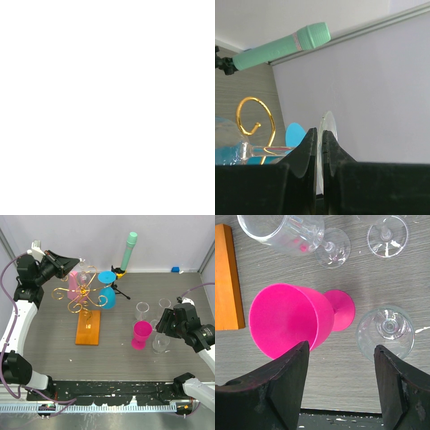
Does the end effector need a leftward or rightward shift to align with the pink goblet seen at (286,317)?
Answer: left
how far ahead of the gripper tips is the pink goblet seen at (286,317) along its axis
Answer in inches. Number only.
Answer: 3.5
